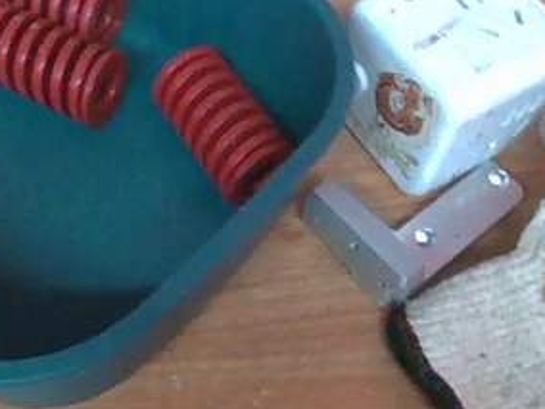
1. How far away from the viewer does the surface at (405, 335) sit (cm)? Format: JSON
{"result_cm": 24.2}
2. Depth of the surface at (62, 45) from the viewer (cm)? Format: JSON
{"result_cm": 26.5}
3. what is distance of the surface at (530, 279) to the camera
Use cm. Format: JSON
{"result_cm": 23.8}
4. Next, the distance between the surface at (31, 310) and the surface at (23, 214). Use cm. Format: JSON
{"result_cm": 3.7}
5. Compute the norm of the vector from the surface at (530, 279) to the surface at (405, 335). Use cm. Format: JSON
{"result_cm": 4.3}
